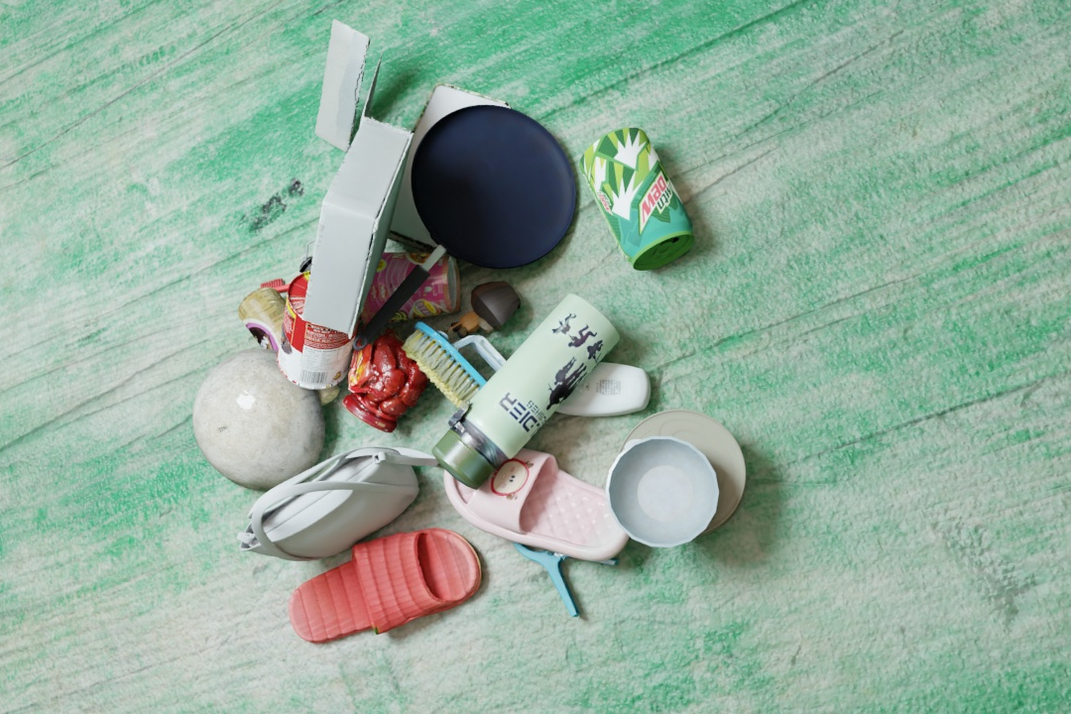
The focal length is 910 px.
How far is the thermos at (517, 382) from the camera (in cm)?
97.6
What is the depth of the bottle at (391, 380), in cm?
106.3
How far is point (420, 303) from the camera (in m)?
1.04
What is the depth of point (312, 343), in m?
1.01
